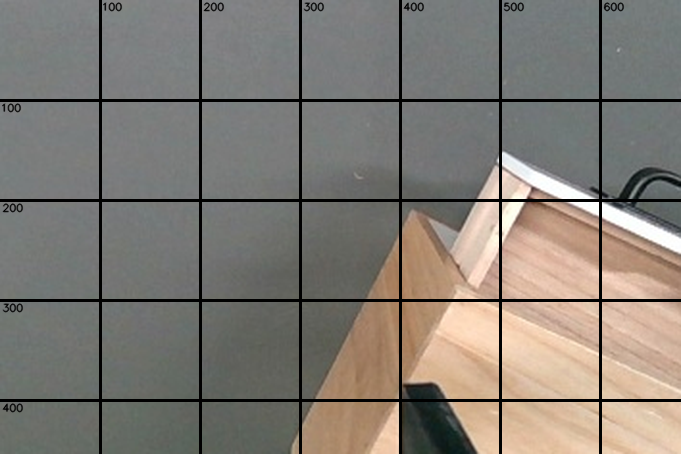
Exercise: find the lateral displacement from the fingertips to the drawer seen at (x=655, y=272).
right 28.4cm
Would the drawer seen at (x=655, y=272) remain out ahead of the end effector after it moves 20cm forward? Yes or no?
yes
